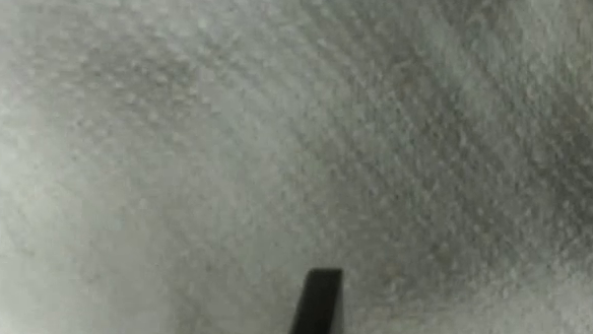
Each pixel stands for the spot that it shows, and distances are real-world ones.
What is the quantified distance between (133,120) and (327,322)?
79mm

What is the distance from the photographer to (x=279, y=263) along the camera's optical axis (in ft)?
0.66

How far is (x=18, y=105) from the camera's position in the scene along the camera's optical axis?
18.2cm

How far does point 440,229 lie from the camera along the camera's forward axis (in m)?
0.20

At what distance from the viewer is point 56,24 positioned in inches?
6.91

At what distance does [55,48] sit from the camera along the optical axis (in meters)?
0.18

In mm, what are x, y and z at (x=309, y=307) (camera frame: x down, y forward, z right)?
(26, 138, 2)

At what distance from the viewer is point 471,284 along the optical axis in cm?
20.5

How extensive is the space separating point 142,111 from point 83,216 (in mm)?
30

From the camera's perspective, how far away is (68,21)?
0.576 ft

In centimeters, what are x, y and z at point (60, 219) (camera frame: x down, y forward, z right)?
(1.3, 19.0, -5.6)

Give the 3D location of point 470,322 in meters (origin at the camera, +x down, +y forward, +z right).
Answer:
(0.045, 0.210, 0.050)

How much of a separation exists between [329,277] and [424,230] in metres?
0.06

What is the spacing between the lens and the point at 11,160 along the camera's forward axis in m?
0.18

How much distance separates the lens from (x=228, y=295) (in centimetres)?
20.2
